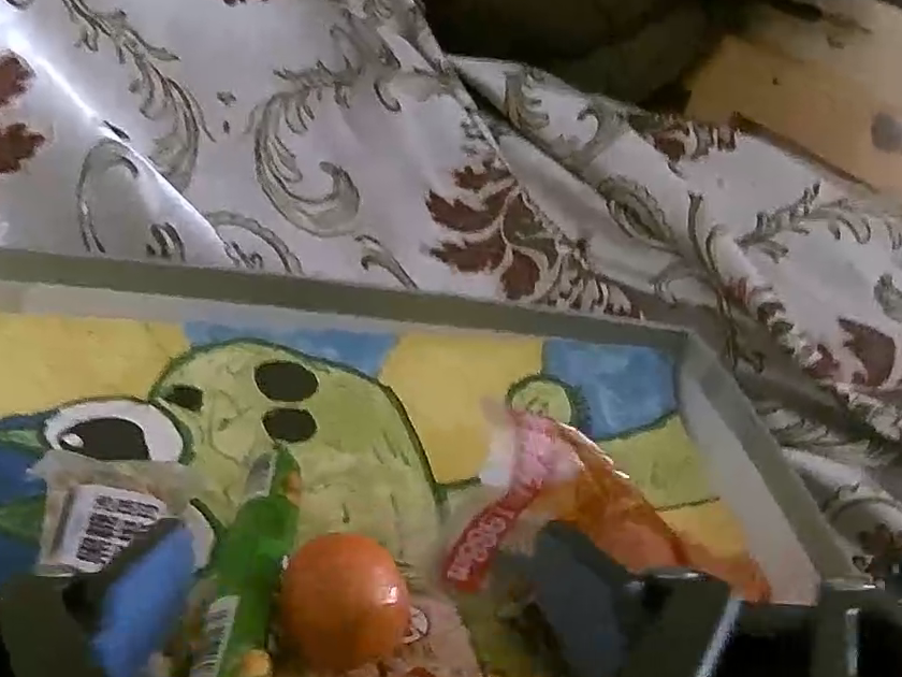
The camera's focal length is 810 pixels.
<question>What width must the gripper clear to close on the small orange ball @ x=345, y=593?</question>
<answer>That'd be about 3.2 cm.</answer>
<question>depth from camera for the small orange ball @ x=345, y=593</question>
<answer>18.5 cm, roughly.</answer>
